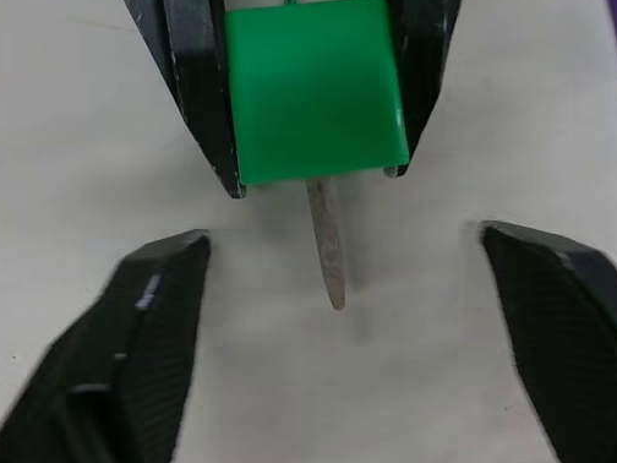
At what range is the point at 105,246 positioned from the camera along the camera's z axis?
0.322 ft

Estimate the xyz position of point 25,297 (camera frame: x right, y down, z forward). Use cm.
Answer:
(-5.8, 1.3, 9.7)

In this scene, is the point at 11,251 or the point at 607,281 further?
the point at 11,251

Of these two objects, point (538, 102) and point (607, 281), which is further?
point (538, 102)

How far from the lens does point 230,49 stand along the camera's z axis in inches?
2.99

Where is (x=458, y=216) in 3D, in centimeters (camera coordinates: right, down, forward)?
(3.3, -0.3, 10.5)

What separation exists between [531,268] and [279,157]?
1.93 inches

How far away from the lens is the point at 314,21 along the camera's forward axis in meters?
0.075

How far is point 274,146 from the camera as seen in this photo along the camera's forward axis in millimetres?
78

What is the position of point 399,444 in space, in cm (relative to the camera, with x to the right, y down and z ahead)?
(2.0, 4.6, 10.6)

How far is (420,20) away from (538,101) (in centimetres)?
4.5

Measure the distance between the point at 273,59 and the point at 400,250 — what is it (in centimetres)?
5.0

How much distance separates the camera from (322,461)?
10.4 centimetres

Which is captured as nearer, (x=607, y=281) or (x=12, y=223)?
(x=607, y=281)

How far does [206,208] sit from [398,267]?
0.140 feet

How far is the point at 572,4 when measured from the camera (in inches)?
4.21

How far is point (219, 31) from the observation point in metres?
0.074

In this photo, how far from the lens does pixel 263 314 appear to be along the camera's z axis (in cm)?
10.2

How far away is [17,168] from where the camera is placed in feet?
0.314

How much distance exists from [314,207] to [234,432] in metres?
0.049

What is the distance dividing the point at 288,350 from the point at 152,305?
4.2 centimetres
